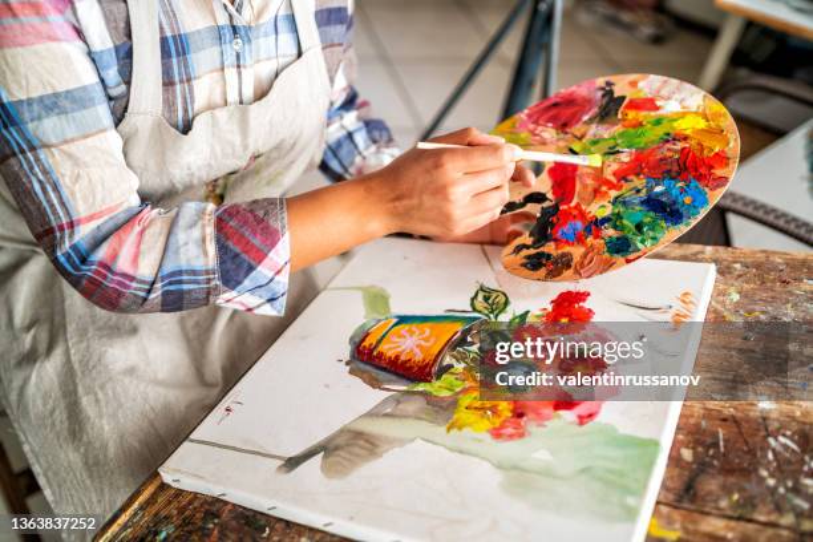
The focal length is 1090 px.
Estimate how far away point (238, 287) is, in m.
0.997
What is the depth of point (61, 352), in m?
1.099
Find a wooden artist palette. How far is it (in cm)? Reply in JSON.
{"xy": [631, 178], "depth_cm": 106.0}
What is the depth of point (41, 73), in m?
0.933
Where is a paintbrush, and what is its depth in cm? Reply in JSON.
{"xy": [534, 156], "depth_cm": 103.6}
